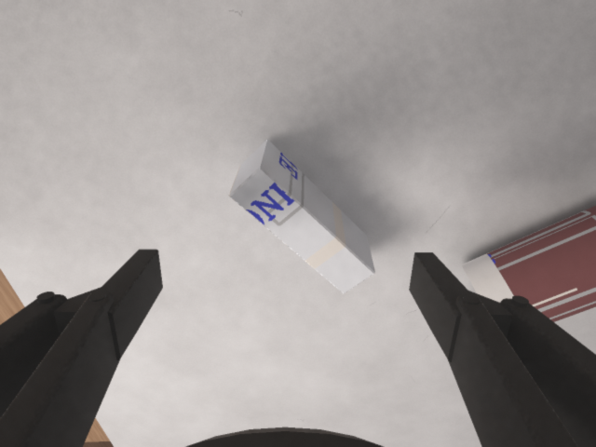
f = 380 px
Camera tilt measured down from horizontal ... 58 degrees
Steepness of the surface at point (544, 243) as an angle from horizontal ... 88 degrees
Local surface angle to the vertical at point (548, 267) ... 35 degrees
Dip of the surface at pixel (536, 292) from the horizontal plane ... 33 degrees
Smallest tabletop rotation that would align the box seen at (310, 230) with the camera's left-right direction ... 46 degrees
